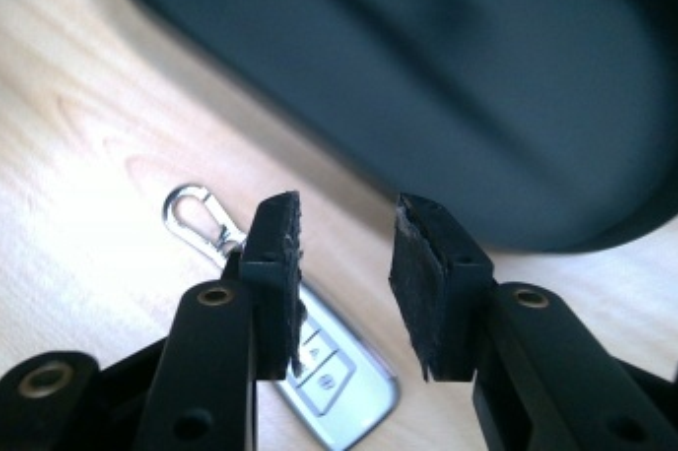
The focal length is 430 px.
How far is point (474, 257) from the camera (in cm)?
7.6
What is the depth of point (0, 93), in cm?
20.0
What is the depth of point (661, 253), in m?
0.18
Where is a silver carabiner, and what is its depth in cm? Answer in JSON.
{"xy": [215, 249], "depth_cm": 18.9}
